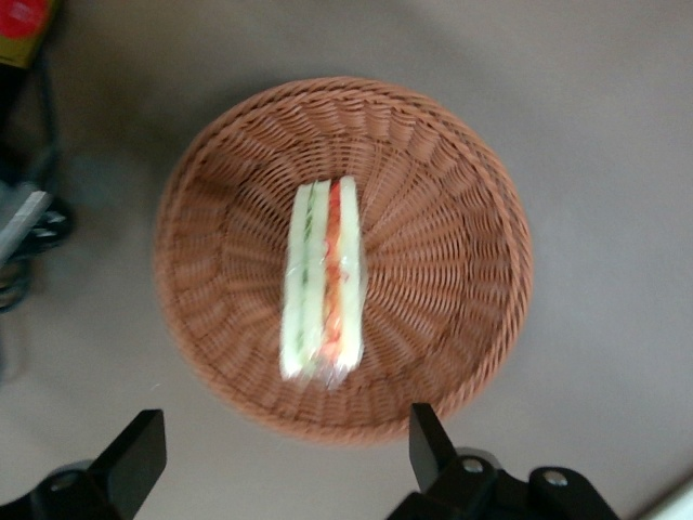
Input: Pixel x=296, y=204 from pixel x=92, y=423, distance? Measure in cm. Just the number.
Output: 33.4
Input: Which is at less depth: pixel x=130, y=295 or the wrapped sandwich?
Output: wrapped sandwich
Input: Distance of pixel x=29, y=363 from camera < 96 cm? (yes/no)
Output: Yes
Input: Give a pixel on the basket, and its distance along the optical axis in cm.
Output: x=454, y=217, 35.2 cm
